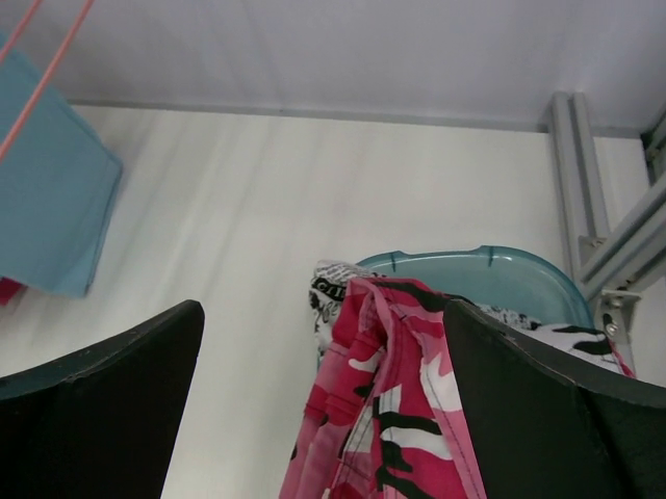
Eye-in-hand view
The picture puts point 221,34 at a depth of 600 mm.
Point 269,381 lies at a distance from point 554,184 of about 442 mm.
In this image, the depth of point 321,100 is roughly 666 mm.
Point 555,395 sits 78 mm from the camera.
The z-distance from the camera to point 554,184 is 537 mm.
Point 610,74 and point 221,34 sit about 540 mm from each other.
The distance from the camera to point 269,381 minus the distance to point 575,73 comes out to -74 mm.
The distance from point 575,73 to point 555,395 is 595 mm.
